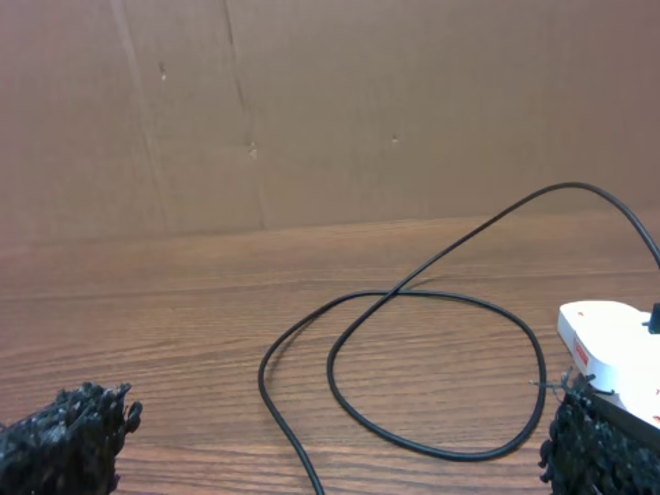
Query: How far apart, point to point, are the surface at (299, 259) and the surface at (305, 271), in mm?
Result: 36
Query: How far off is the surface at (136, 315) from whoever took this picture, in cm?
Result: 49.2
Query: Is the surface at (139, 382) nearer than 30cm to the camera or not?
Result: No.
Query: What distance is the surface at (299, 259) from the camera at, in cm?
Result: 56.3
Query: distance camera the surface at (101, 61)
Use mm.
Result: 584
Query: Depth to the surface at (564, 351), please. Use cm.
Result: 36.1
